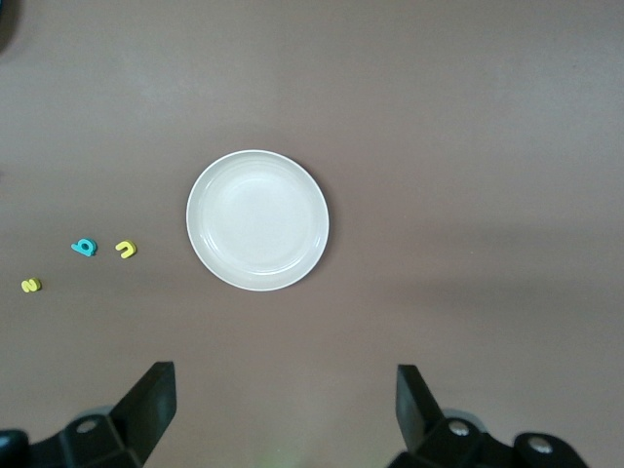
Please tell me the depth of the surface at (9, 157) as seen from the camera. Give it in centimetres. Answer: 55.0cm.
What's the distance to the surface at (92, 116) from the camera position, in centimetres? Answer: 52.7cm.
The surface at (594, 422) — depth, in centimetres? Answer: 58.4cm.
